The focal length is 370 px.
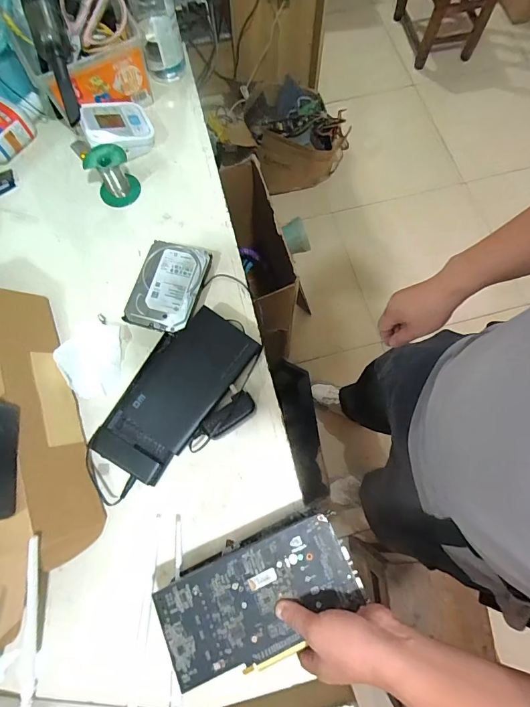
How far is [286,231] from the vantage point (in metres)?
1.123

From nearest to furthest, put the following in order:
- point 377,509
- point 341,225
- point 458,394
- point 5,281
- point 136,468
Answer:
1. point 458,394
2. point 136,468
3. point 5,281
4. point 377,509
5. point 341,225

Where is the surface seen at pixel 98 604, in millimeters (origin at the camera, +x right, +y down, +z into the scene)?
(-208, 313, 466)

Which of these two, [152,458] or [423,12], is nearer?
[152,458]

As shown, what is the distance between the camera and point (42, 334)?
532 millimetres

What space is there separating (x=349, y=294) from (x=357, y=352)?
0.251 m

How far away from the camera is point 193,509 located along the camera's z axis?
1.595 ft

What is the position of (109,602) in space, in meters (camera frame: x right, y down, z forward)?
(-0.196, 0.314, 0.470)

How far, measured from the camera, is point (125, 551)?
490 millimetres

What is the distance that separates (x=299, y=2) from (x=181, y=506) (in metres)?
1.527

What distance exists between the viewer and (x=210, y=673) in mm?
385

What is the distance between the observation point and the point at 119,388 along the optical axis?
53.9 cm

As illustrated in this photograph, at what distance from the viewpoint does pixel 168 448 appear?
1.664 feet

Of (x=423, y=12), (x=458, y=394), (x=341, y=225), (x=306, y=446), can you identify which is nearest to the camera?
(x=458, y=394)

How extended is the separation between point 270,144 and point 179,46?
68.8 cm

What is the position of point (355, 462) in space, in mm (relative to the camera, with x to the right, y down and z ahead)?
(310, 377, 1285)

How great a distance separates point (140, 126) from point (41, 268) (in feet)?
0.947

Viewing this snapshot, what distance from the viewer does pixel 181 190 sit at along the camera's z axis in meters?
0.650

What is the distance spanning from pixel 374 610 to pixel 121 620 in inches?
12.40

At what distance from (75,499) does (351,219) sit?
146.9 centimetres

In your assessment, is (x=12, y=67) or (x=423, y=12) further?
(x=423, y=12)

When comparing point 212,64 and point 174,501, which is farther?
point 212,64

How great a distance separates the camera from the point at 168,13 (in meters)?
0.635
